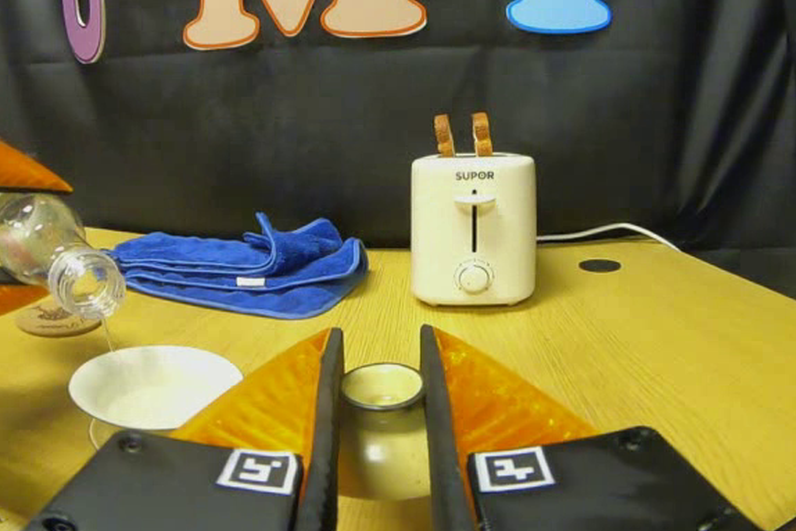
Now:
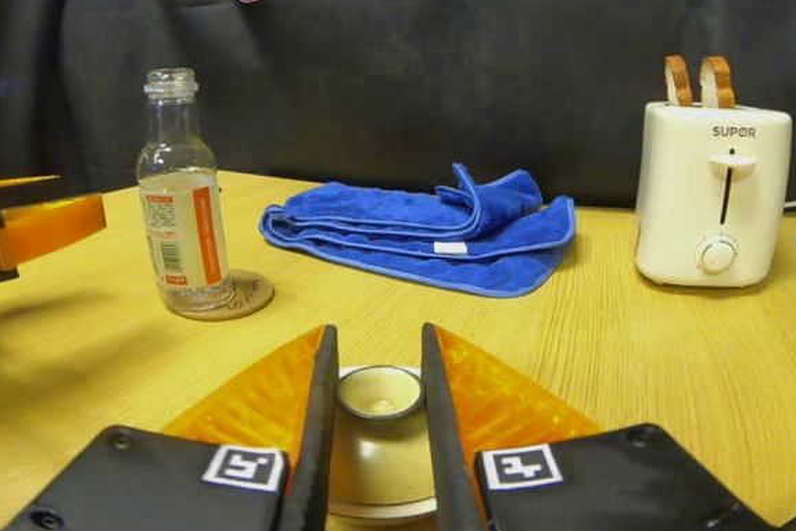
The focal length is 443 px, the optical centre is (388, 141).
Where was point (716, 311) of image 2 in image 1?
[483, 325]
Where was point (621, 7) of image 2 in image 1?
[408, 71]
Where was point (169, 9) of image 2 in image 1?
[15, 64]
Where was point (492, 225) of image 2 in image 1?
[289, 263]
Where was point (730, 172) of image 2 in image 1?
[474, 209]
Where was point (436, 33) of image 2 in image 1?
[243, 97]
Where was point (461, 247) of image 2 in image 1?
[260, 281]
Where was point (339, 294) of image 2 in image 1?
[157, 319]
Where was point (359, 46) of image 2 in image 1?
[178, 108]
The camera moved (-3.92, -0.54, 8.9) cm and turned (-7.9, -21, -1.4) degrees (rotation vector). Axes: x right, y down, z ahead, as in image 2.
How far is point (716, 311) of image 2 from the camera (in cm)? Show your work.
Match in image 1: (483, 325)
Lens distortion: too large to triangulate
Depth by eye ≈ 25.8 cm
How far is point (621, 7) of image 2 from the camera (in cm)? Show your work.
Match in image 1: (408, 71)
Lens distortion: too large to triangulate
Depth by eye ≈ 48.8 cm
